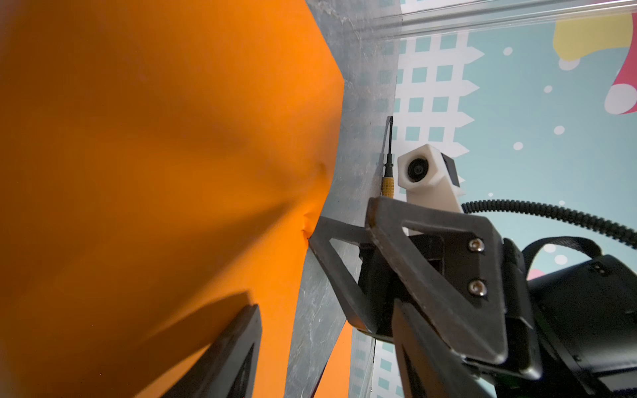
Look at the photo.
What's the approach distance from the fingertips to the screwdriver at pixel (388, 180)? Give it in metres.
The screwdriver at pixel (388, 180): 0.321 metres.
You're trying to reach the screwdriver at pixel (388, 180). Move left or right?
Right for the screwdriver at pixel (388, 180).
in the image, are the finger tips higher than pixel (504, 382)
Yes.
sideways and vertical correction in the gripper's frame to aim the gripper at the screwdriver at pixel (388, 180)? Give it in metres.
Move 0.125 metres right and 0.080 metres down.
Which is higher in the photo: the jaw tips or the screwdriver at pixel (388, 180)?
In the photo, the screwdriver at pixel (388, 180) appears higher than the jaw tips.
